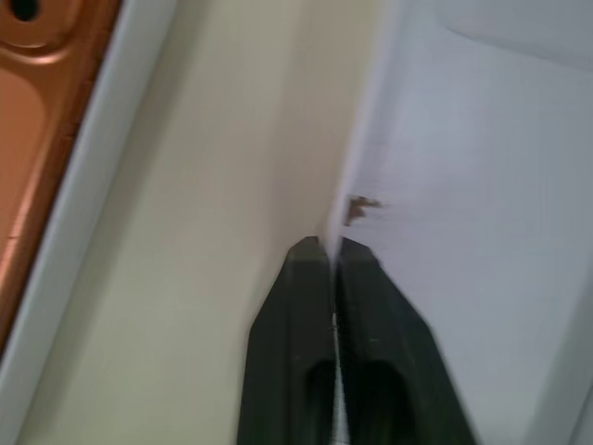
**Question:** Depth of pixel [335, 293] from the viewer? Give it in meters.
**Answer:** About 0.077 meters.

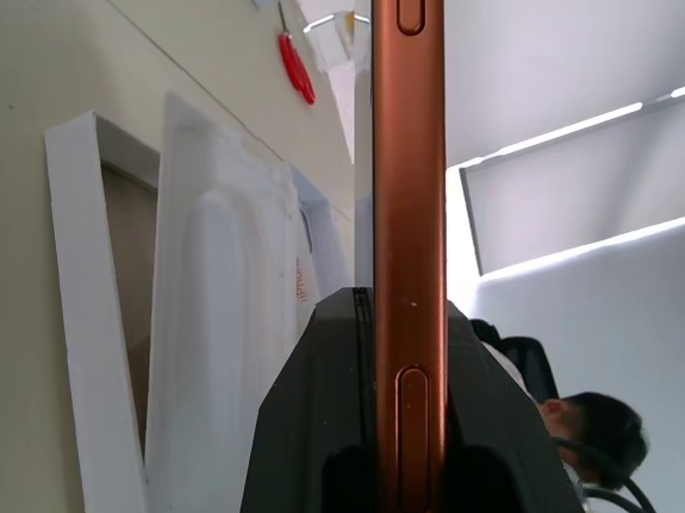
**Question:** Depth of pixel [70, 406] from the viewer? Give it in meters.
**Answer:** About 0.135 meters.

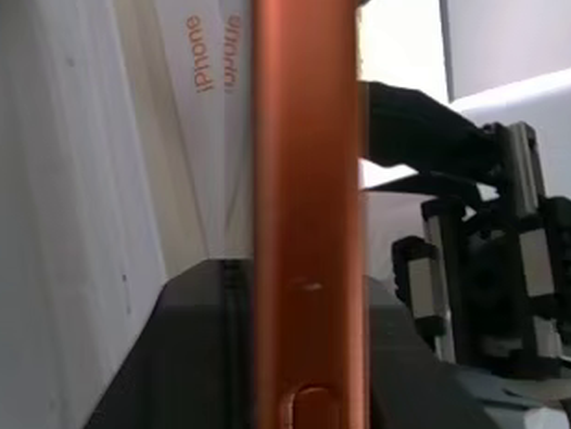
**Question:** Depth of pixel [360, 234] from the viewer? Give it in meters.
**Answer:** About 0.061 meters.

